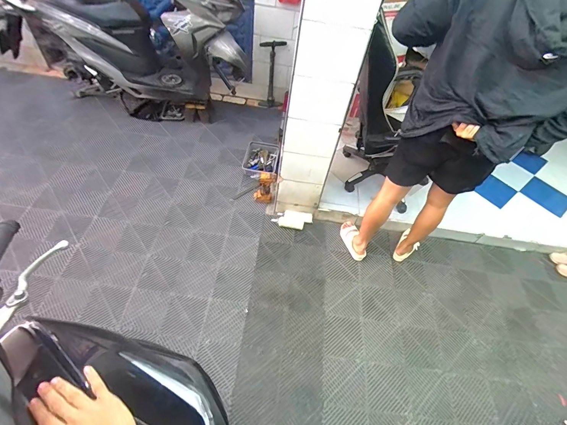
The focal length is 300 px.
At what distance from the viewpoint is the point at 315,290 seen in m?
1.603

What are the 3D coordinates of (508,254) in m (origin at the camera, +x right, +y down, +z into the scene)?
(1.426, 0.265, 1.885)

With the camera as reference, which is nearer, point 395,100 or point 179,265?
point 179,265

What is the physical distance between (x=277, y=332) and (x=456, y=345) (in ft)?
2.951

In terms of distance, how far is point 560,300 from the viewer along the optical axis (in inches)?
66.51

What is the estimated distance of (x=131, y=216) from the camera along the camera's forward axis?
6.160 feet

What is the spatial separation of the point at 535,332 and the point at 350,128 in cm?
163.4

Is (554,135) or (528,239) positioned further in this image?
(528,239)

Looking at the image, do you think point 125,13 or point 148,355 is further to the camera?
point 125,13

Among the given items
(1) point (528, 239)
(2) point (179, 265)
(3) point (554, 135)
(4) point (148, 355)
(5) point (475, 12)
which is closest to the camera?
(4) point (148, 355)

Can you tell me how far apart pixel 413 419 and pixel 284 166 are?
4.288 feet

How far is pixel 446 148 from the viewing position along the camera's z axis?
43.48 inches

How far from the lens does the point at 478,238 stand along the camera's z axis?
1.885 meters

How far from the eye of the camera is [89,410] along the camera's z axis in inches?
18.03

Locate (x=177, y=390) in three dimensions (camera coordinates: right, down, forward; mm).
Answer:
(-221, 371, 622)

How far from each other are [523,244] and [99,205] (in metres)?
2.751

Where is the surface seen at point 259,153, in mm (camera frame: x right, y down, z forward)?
(-170, -424, 2121)

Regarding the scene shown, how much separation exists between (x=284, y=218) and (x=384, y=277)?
2.187ft

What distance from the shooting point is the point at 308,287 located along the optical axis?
1606 mm

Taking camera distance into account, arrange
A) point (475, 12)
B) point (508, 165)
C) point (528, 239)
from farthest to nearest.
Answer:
point (508, 165) > point (528, 239) > point (475, 12)

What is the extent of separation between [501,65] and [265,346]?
1.392 meters

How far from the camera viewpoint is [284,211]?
1.831 m

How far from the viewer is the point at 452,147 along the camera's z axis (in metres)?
1.090
